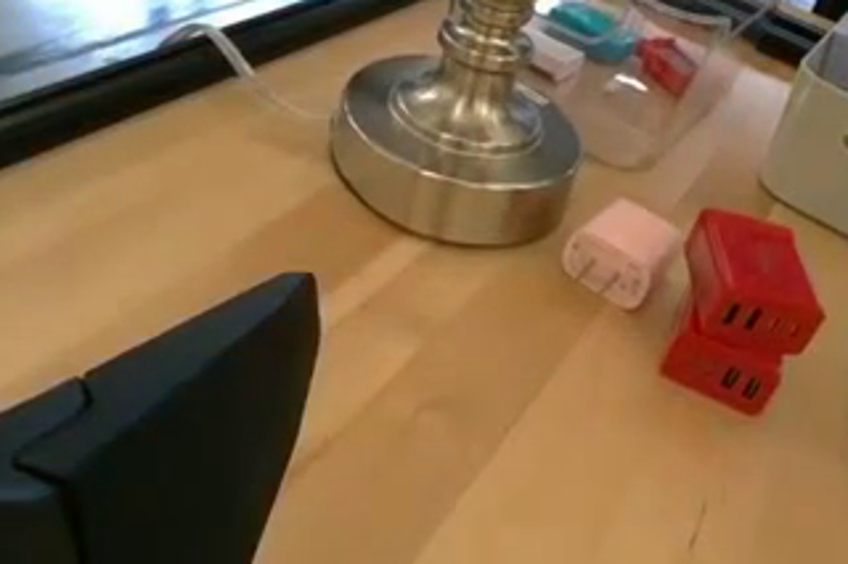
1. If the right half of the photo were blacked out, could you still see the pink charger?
no
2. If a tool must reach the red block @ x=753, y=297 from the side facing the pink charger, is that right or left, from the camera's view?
left
